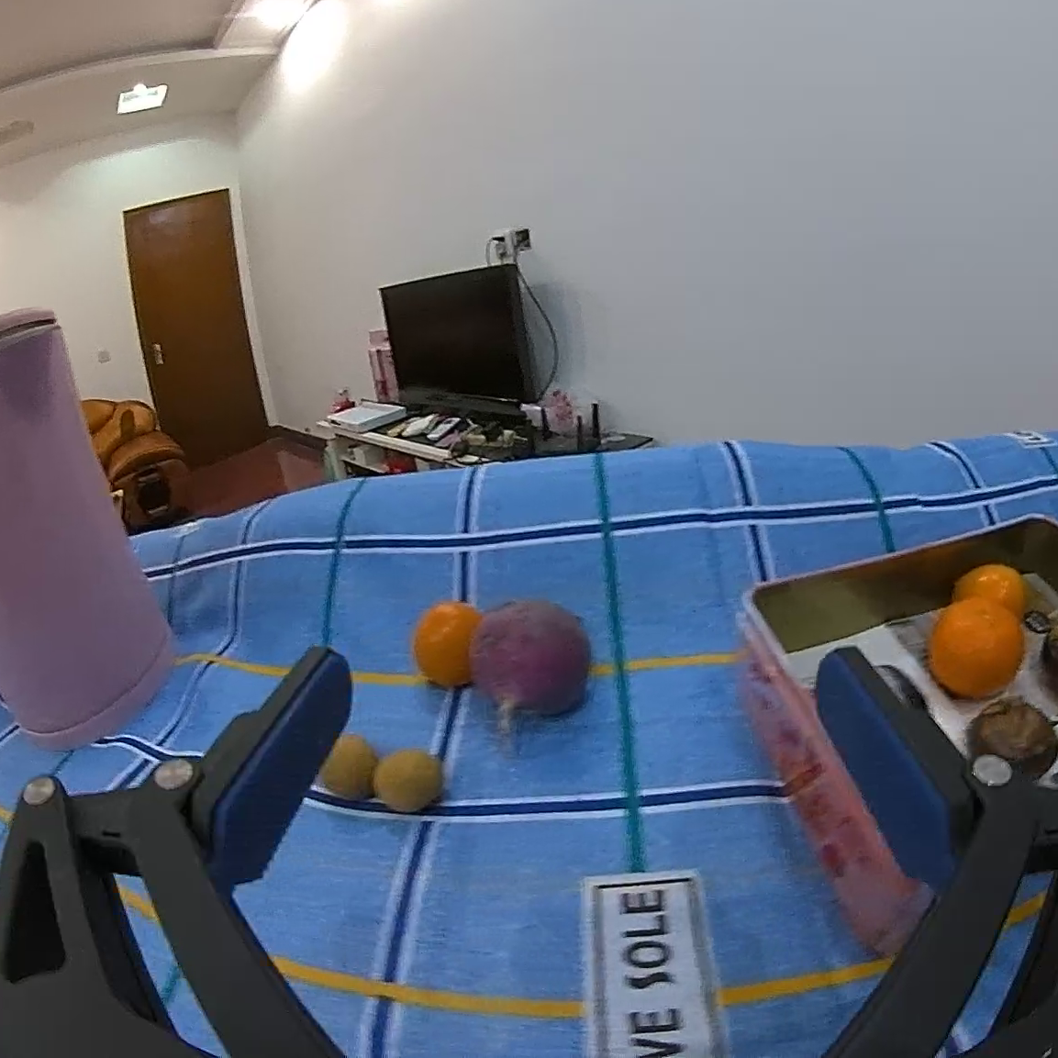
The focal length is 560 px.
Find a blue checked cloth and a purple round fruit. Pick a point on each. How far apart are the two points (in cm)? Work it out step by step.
Blue checked cloth: at (507, 526), depth ≈ 30.7 cm
Purple round fruit: at (529, 658), depth ≈ 21.4 cm
Offset across the image ≈ 5.1 cm
Depth offset = 30.7 − 21.4 = 9.3 cm
Straight-line distance = √(offset across the image² + depth offset²) = √(5.1² + 9.3²) = 10.6 cm
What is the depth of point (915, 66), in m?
0.768
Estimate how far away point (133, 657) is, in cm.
23.5
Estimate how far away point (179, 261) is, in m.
3.117
